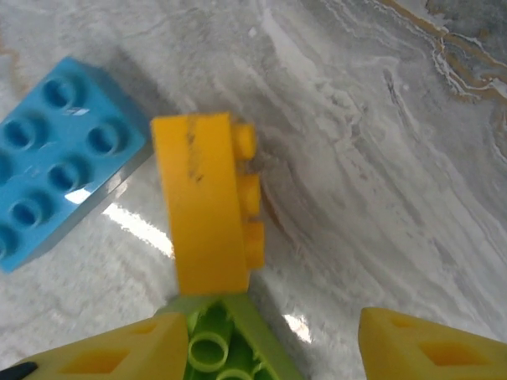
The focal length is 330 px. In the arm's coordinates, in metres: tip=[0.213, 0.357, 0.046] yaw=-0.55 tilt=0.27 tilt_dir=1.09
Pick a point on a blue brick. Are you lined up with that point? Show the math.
Blue brick: pixel (50, 159)
Where the gripper would land: (273, 282)
Offset right in the picture ≈ -0.063 m
Offset up in the picture ≈ 0.048 m
Picture right, in the arm's axes = (cos(yaw), sin(yaw)) = (cos(-0.55), sin(-0.55)) = (0.853, -0.523)
Picture up, in the arm's axes = (-sin(yaw), cos(yaw)) = (0.523, 0.853)
Move = offset right * picture right + offset up * picture up = -0.063 * (0.853, -0.523) + 0.048 * (0.523, 0.853) = (-0.029, 0.074) m
Goal = tip + move = (0.213, 0.357) + (-0.029, 0.074) = (0.184, 0.431) m
Distance to move = sqrt((-0.029)^2 + 0.074^2) = 0.079 m
Lined up (within 0.02 m)? 0.079 >= 0.02, so no
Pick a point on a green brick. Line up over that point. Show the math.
Green brick: pixel (222, 360)
Where the gripper would land: (273, 282)
Offset right in the picture ≈ -0.017 m
Offset up in the picture ≈ -0.018 m
Picture right, in the arm's axes = (cos(yaw), sin(yaw)) = (cos(-0.55), sin(-0.55)) = (0.853, -0.523)
Picture up, in the arm's axes = (-sin(yaw), cos(yaw)) = (0.523, 0.853)
Move = offset right * picture right + offset up * picture up = -0.017 * (0.853, -0.523) + (-0.018) * (0.523, 0.853) = (-0.024, -0.006) m
Goal = tip + move = (0.213, 0.357) + (-0.024, -0.006) = (0.189, 0.351) m
Distance to move = sqrt((-0.024)^2 + (-0.006)^2) = 0.025 m
Lined up already (within 0.02 m)? 0.025 >= 0.02, so no
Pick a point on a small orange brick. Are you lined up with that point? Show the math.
Small orange brick: pixel (209, 205)
Where the gripper would land: (273, 282)
Offset right in the picture ≈ -0.015 m
Offset up in the picture ≈ 0.036 m
Picture right, in the arm's axes = (cos(yaw), sin(yaw)) = (cos(-0.55), sin(-0.55)) = (0.853, -0.523)
Picture up, in the arm's axes = (-sin(yaw), cos(yaw)) = (0.523, 0.853)
Move = offset right * picture right + offset up * picture up = -0.015 * (0.853, -0.523) + 0.036 * (0.523, 0.853) = (0.006, 0.039) m
Goal = tip + move = (0.213, 0.357) + (0.006, 0.039) = (0.219, 0.396) m
Distance to move = sqrt(0.006^2 + 0.039^2) = 0.039 m
Lined up (within 0.02 m)? 0.039 >= 0.02, so no
